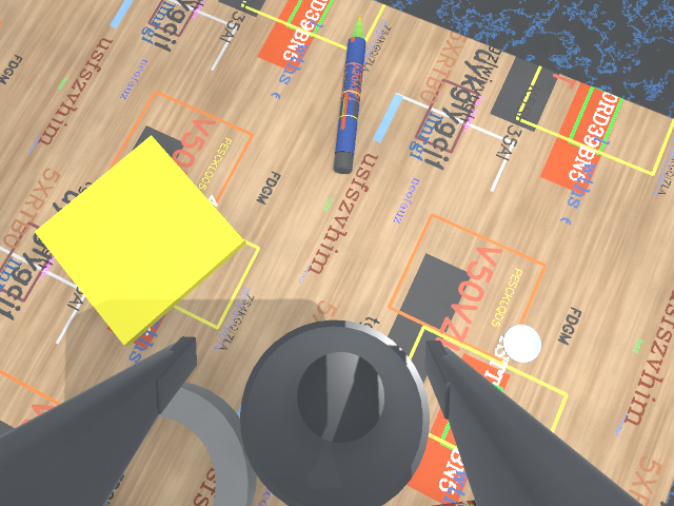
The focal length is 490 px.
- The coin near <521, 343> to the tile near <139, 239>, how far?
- About 25.2 centimeters apart.
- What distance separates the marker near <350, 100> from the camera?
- Somewhere near 32.5 centimeters.
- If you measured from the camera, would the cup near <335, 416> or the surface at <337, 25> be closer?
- That's the cup near <335, 416>.
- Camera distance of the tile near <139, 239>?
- Roughly 31.9 centimeters.
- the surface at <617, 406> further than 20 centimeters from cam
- yep
